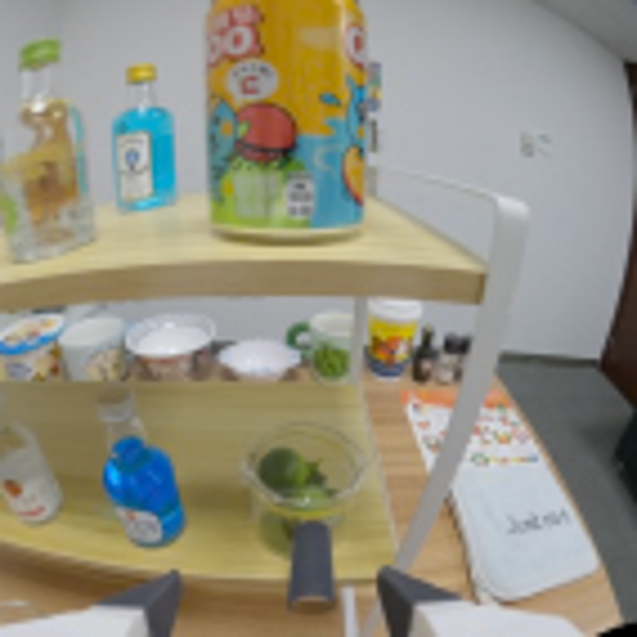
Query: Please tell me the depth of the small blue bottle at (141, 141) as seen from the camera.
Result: Around 7.5 inches.
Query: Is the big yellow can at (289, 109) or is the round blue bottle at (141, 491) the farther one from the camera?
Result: It's the round blue bottle.
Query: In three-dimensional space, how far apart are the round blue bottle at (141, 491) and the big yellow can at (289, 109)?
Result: Roughly 7.0 inches.
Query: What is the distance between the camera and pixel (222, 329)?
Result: Approximately 84.1 inches.
